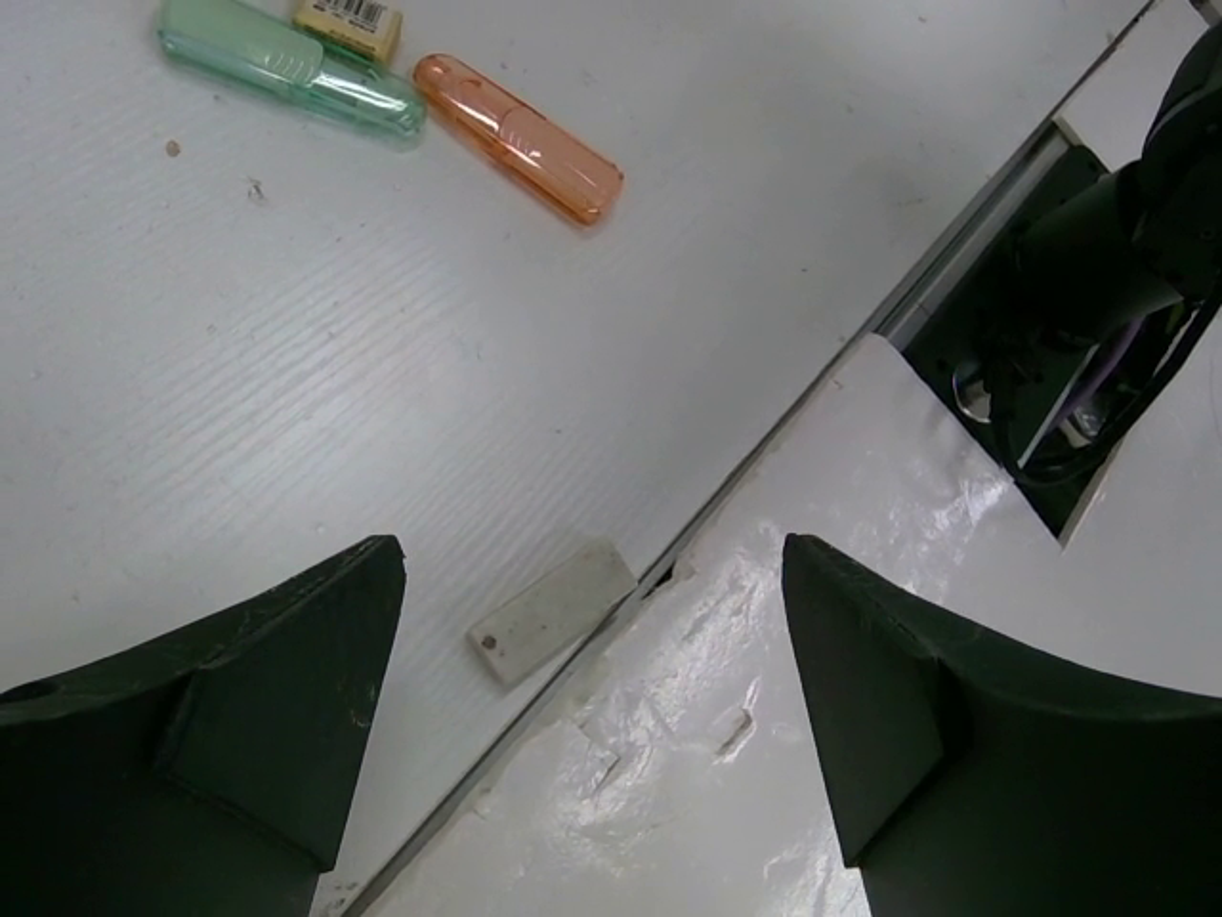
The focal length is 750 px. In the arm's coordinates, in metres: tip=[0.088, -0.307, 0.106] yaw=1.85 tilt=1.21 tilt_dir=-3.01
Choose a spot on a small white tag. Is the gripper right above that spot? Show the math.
Small white tag: pixel (550, 610)
Going straight down, the gripper lands at: (493, 604)
Error right in the image: about 0.017 m
Error up in the image: about -0.002 m
Image right, in the arm's axes = (cos(yaw), sin(yaw)) = (cos(1.85), sin(1.85)) = (-0.276, 0.961)
Image up, in the arm's axes = (-sin(yaw), cos(yaw)) = (-0.961, -0.276)
Move = error right * image right + error up * image up = 0.017 * (-0.276, 0.961) + (-0.002) * (-0.961, -0.276) = (-0.003, 0.017) m
New position = tip + move = (0.088, -0.307) + (-0.003, 0.017) = (0.085, -0.290) m
Length of the move = sqrt((-0.003)^2 + 0.017^2) = 0.017 m
Lined up (within 0.02 m)? 0.017 < 0.02, so yes
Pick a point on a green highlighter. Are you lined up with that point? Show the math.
Green highlighter: pixel (285, 69)
Going straight down, the gripper lands at: (493, 604)
Error right in the image: about -0.080 m
Error up in the image: about 0.171 m
Image right, in the arm's axes = (cos(yaw), sin(yaw)) = (cos(1.85), sin(1.85)) = (-0.276, 0.961)
Image up, in the arm's axes = (-sin(yaw), cos(yaw)) = (-0.961, -0.276)
Move = error right * image right + error up * image up = -0.080 * (-0.276, 0.961) + 0.171 * (-0.961, -0.276) = (-0.142, -0.124) m
New position = tip + move = (0.088, -0.307) + (-0.142, -0.124) = (-0.054, -0.431) m
Length of the move = sqrt((-0.142)^2 + (-0.124)^2) = 0.189 m
Lined up (within 0.02 m)? 0.189 >= 0.02, so no
